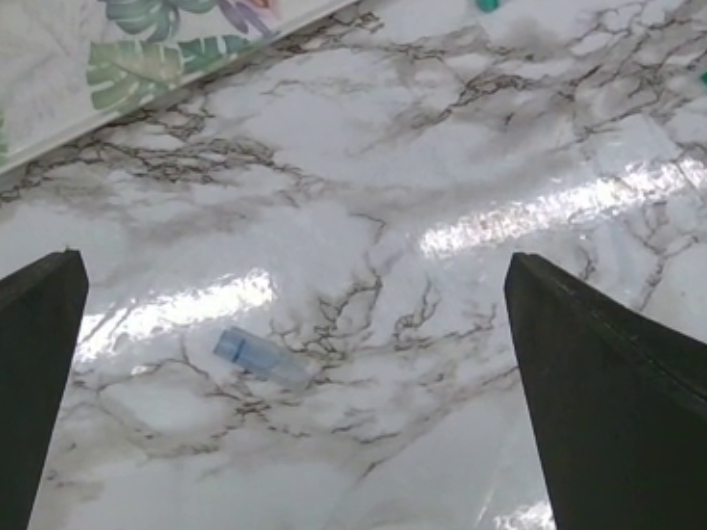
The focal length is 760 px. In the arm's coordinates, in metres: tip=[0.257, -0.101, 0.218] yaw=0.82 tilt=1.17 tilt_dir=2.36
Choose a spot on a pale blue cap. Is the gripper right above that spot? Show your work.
Pale blue cap: at (261, 353)
Going straight down, the gripper lands at: (288, 346)
Gap right in the image ≈ -0.012 m
Gap up in the image ≈ -0.003 m
Image right, in the arm's axes = (cos(yaw), sin(yaw)) = (cos(0.82), sin(0.82)) = (0.682, 0.731)
Image up, in the arm's axes = (-sin(yaw), cos(yaw)) = (-0.731, 0.682)
Move = gap right × image right + gap up × image up = -0.012 × (0.682, 0.731) + (-0.003) × (-0.731, 0.682) = (-0.006, -0.011) m
Goal = tip + move = (0.257, -0.101) + (-0.006, -0.011) = (0.251, -0.112) m
Distance to move = √((-0.006)² + (-0.011)²) = 0.013 m
Lined up (within 0.02 m)? 0.013 < 0.02, so yes
